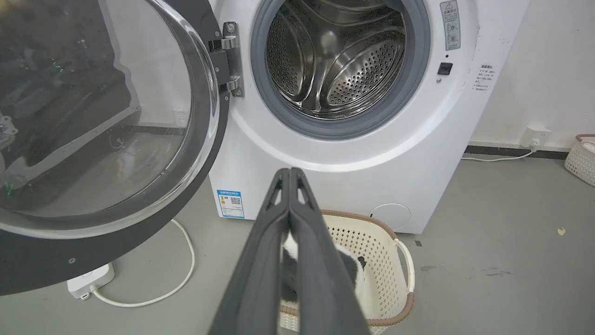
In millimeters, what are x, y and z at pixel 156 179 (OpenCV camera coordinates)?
(-219, 28, 353)

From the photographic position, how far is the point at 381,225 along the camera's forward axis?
523mm

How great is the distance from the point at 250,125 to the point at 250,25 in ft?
0.662

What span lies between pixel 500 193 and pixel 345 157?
0.743m

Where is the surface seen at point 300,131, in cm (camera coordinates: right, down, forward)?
(0.9, -7.0, 52.9)

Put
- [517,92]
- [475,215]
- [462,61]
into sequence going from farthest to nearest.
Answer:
[517,92]
[475,215]
[462,61]

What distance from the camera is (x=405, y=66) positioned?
17.42 inches

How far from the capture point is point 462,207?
787 millimetres

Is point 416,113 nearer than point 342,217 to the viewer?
Yes

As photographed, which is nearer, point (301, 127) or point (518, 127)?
point (301, 127)

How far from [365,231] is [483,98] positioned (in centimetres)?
37.2

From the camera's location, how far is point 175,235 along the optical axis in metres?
0.667

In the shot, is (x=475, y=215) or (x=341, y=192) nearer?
(x=341, y=192)

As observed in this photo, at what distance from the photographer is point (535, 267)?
0.592m

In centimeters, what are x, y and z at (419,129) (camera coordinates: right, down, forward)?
(26.6, -7.0, 48.8)

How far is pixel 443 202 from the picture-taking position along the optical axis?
80.4 centimetres

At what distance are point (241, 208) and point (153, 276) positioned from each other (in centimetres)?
27.4

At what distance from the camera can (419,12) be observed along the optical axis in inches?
14.78

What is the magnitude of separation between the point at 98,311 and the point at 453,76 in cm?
91.2

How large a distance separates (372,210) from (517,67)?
87.8 centimetres

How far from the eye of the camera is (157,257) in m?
0.607

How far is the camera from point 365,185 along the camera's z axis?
22.33 inches

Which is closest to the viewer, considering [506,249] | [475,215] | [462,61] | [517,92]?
[462,61]
